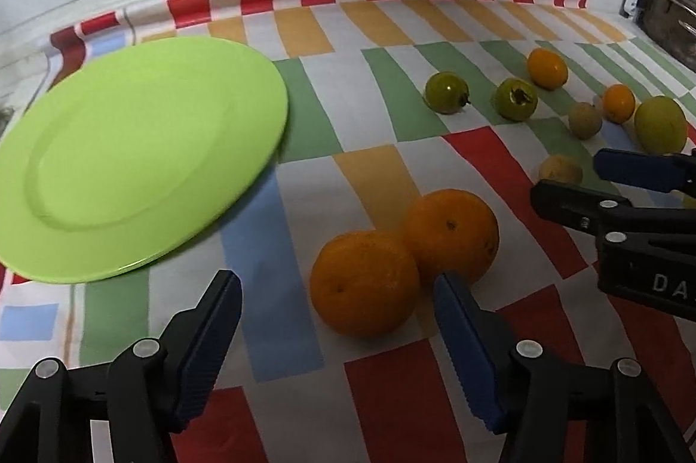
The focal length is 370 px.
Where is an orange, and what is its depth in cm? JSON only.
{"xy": [365, 284], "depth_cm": 12.0}
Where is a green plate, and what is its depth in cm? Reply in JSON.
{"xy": [130, 156], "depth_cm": 19.9}
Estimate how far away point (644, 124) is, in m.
0.21
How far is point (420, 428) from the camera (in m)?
0.11
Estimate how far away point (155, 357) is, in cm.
7.0
